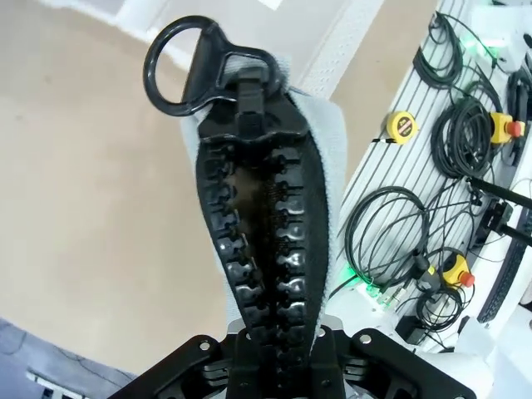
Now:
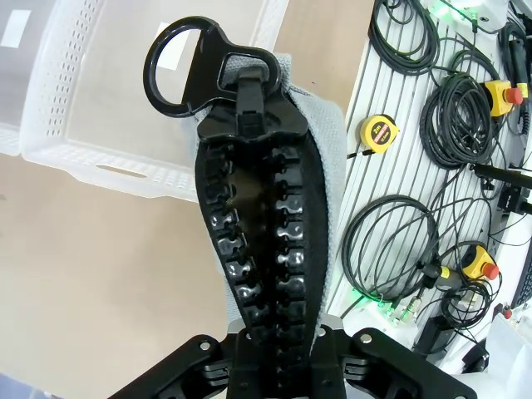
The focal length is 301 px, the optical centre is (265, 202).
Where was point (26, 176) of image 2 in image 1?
[88, 63]
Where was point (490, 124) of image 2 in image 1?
[488, 148]
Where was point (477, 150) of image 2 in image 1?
[474, 167]
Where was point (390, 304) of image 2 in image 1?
[377, 289]
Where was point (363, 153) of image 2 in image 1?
[386, 140]
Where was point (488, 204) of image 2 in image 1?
[472, 220]
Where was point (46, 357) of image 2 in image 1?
[33, 278]
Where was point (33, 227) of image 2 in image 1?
[76, 118]
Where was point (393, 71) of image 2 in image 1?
[421, 79]
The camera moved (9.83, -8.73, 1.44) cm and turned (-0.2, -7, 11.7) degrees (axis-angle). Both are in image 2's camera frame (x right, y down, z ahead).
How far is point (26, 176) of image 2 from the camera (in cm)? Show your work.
Match in image 1: (88, 63)
Lens distortion: too large to triangulate
Depth ~ 28.5 cm
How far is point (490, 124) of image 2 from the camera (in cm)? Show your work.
Match in image 1: (488, 148)
Lens distortion: too large to triangulate
Depth ~ 53.0 cm
